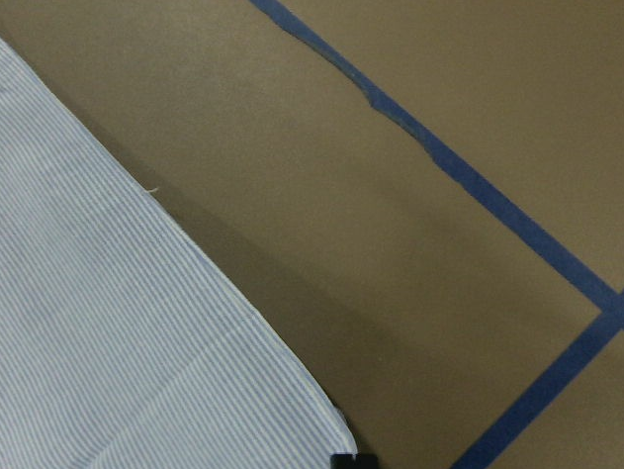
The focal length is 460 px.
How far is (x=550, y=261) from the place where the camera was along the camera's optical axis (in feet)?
0.655

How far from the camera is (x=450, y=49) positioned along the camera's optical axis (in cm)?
22.3

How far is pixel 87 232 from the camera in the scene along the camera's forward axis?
228 mm

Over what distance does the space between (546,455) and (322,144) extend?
6.58 inches

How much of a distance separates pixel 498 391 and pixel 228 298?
12.4 centimetres

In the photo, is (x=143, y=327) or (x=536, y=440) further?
(x=143, y=327)

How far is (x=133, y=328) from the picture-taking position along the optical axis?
21.3cm

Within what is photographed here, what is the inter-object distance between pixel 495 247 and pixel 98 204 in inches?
7.60

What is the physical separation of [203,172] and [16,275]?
10.7 centimetres

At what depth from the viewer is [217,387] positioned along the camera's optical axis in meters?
0.199

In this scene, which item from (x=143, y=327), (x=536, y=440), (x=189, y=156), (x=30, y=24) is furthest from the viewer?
(x=30, y=24)

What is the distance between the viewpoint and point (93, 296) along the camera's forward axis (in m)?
0.220

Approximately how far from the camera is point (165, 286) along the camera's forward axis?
215 mm

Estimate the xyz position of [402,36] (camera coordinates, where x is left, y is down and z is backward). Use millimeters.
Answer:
(-46, -99, -228)

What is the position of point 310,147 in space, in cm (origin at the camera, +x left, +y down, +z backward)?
(0.1, -4.3, -22.5)

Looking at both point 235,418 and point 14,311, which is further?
point 14,311

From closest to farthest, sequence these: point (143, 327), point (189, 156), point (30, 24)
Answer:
point (143, 327) → point (189, 156) → point (30, 24)

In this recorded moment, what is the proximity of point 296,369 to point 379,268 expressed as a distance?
0.191 ft

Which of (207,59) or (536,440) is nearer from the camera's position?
(536,440)

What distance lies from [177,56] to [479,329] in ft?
0.671

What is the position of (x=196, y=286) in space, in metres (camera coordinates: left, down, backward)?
(0.054, 0.024, -0.212)

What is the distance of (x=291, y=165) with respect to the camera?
225mm

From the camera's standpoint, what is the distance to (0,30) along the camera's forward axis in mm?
267
